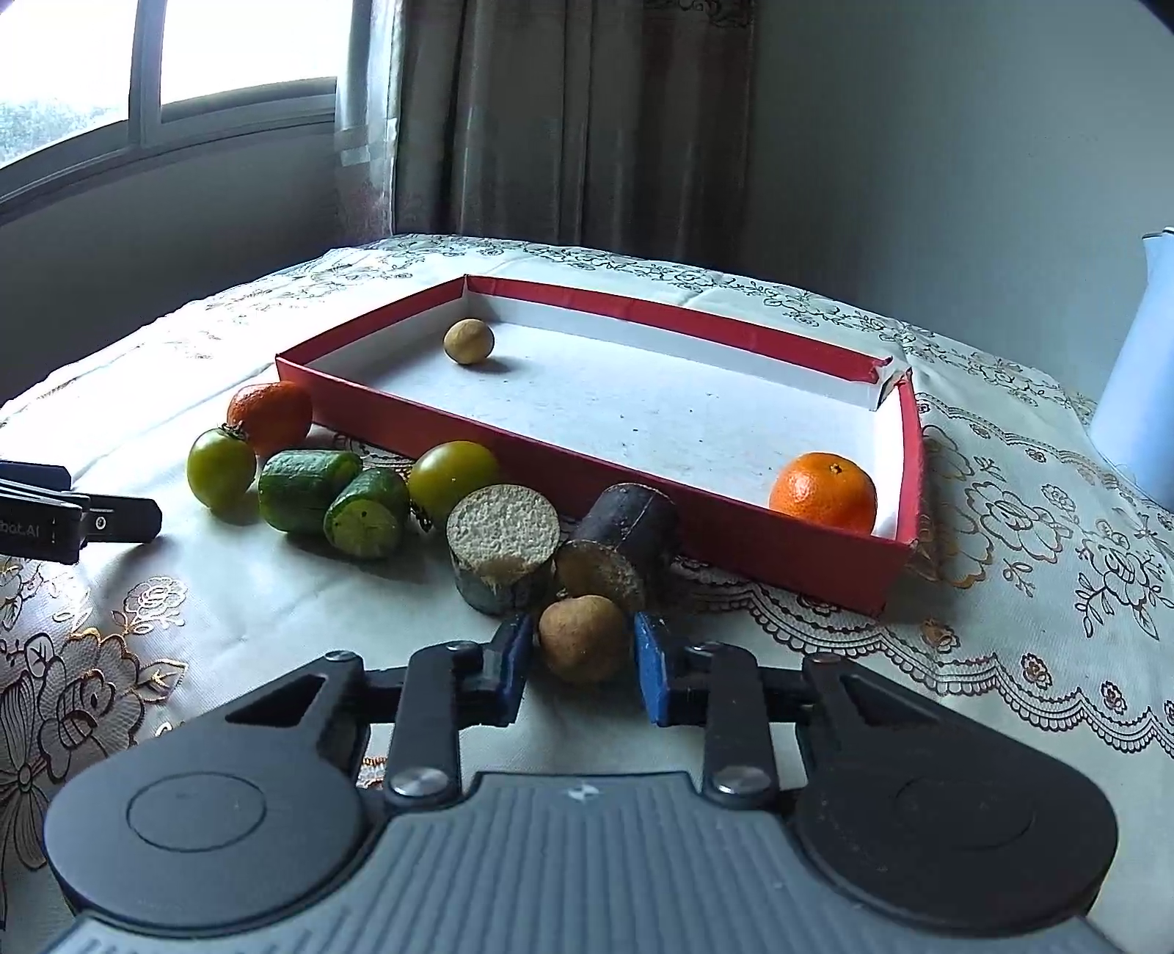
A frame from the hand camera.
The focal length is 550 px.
**To crop this photo so the orange @ (822, 490) stays in but the brown round fruit @ (582, 636) is cut off, which side should I trim from, right or left?**
left

**Would sliding the orange @ (822, 490) a little leftward in the image bring it nearer to the brown round fruit @ (582, 636)?**
yes

**At a constant speed, which of the small brown fruit @ (467, 341) or the orange @ (822, 490) would the camera reach sooner if heading straight for it?**
the orange

**If the brown round fruit @ (582, 636) were picked up and set down right beside the small brown fruit @ (467, 341), would it have moved mostly away from the camera or toward the camera?**
away from the camera

